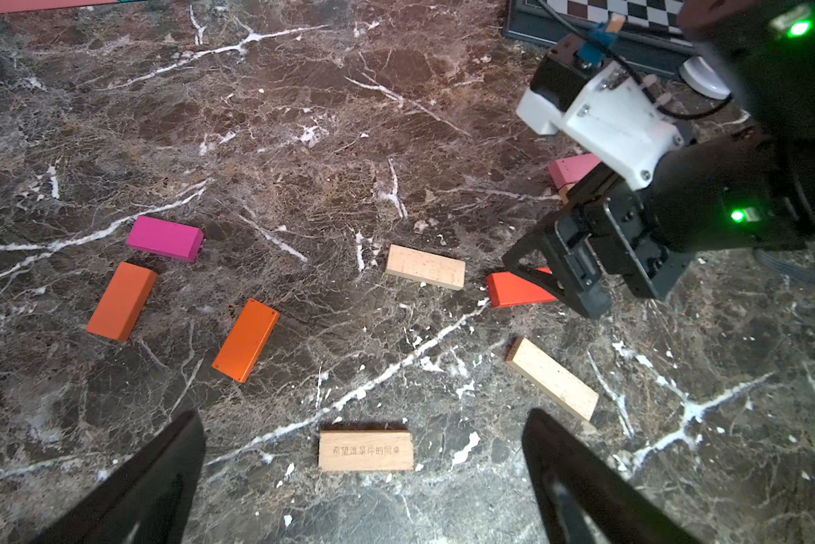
Work out how far the gripper fingertips are from the pink block at <159, 237>. Use m.
Answer:
roughly 0.290 meters
Teleop check — nudging the hand 0.1 meters forward, would it still be short of the red block at <511, 290>?
Answer:
yes
Identify whether the red block at <511, 290> is left or right of the gripper in the image.
Answer:
right
